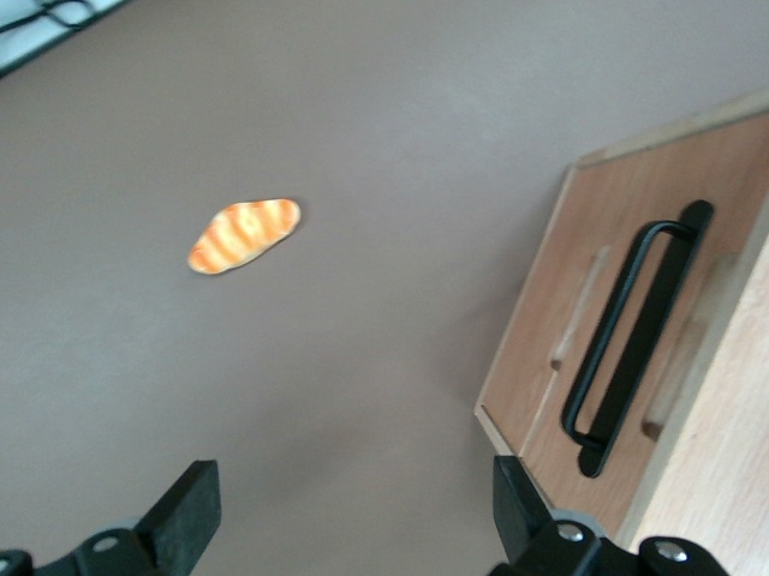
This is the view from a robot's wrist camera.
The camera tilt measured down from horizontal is 83 deg.
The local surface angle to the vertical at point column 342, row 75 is 90 deg.
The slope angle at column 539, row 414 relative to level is 88 deg.
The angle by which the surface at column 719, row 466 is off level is 1 deg.
